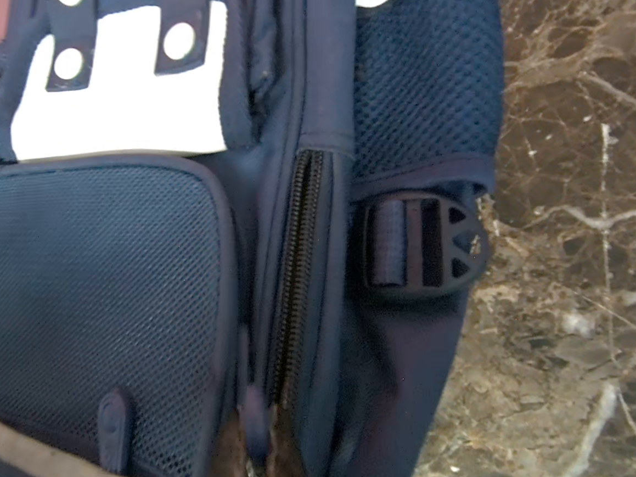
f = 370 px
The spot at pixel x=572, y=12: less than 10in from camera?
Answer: yes
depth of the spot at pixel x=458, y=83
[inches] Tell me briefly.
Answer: About 4.7in.
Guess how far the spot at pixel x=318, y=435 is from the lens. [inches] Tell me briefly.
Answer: Approximately 4.4in.
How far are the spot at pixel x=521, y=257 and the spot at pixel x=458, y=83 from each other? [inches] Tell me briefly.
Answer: It comes to 3.0in.
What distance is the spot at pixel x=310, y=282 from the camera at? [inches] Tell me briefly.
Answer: It's about 4.4in away.
